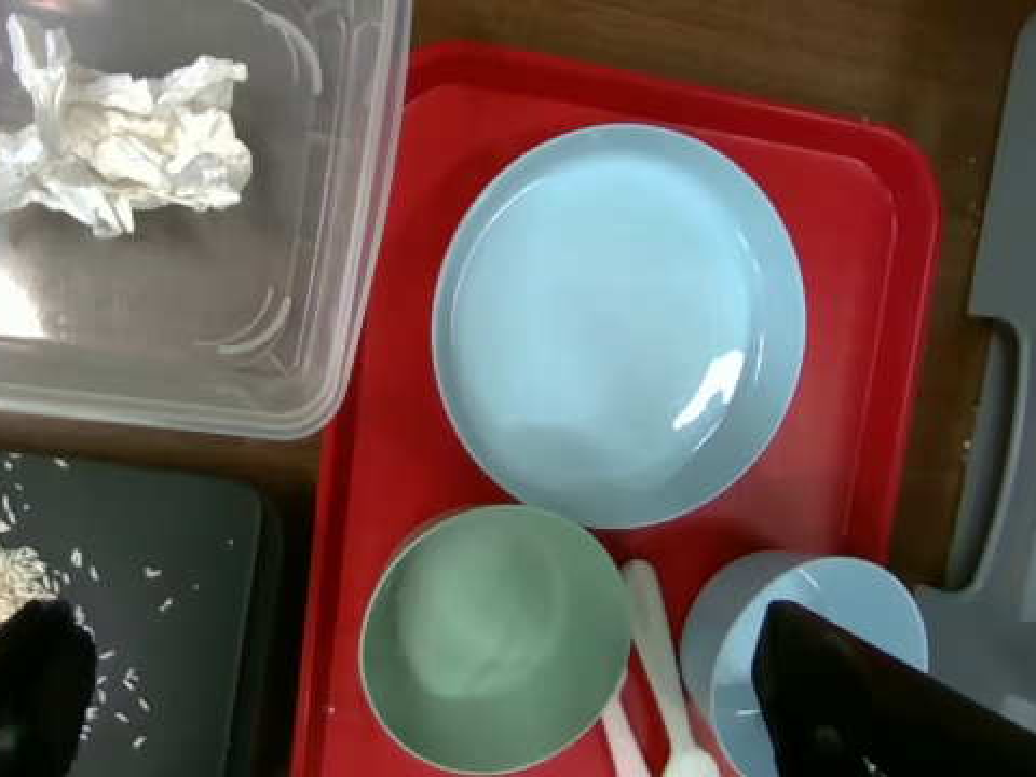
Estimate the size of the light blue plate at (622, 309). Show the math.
Real size ≈ 18.6 cm
Edge pixels: (619, 126), (619, 527)
Size in pixels = 527 - 126 = 401 px
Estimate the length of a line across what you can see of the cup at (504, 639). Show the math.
Real size ≈ 11.9 cm
Edge pixels: (363, 639), (631, 639)
Size in pixels = 631 - 363 = 268 px
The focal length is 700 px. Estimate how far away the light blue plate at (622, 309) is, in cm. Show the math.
Distance = focal length × real size / size in pixels = 700 × 18.6 / 401 = 32.5 cm
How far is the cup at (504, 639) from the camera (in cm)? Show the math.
Distance = focal length × real size / size in pixels = 700 × 11.9 / 268 = 31.1 cm
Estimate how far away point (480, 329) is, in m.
0.33
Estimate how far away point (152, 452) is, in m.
0.31
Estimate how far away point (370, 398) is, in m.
0.32
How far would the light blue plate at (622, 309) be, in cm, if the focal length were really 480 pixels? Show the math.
Distance = focal length × real size / size in pixels = 480 × 18.6 / 401 = 22.3 cm
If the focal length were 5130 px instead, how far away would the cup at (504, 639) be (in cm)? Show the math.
Distance = focal length × real size / size in pixels = 5130 × 11.9 / 268 = 227.8 cm
